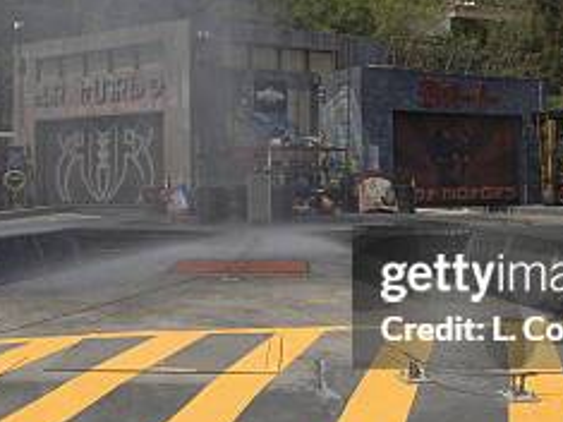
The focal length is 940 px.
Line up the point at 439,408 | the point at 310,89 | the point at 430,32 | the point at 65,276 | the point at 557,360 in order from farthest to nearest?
the point at 430,32, the point at 310,89, the point at 65,276, the point at 557,360, the point at 439,408

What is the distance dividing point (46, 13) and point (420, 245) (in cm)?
4432

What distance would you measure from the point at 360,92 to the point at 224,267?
21.1 meters

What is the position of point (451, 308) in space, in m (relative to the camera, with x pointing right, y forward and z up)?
(1.34, 7.67, -0.76)

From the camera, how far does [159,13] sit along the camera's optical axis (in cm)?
4539

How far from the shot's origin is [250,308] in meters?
9.96

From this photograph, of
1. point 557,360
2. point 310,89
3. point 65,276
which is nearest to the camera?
point 557,360

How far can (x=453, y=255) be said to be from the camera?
7.84m

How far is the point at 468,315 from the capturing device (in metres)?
7.85

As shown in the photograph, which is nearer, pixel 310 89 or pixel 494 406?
pixel 494 406

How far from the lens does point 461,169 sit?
36.3 metres

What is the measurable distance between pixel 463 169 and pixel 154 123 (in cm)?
1184

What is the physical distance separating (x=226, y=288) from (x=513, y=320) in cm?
459

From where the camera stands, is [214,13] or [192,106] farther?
[214,13]

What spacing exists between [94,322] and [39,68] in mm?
30675

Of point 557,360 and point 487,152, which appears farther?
point 487,152

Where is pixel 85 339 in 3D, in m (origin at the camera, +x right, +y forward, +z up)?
(-1.71, 8.19, -1.10)

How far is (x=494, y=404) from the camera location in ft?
20.5

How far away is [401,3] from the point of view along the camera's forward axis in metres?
55.2

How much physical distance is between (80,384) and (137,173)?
1134 inches

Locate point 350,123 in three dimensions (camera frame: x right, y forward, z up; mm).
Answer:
(2458, 33776, 3148)

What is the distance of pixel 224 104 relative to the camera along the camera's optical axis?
3439 cm

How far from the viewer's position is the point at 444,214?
2904 centimetres
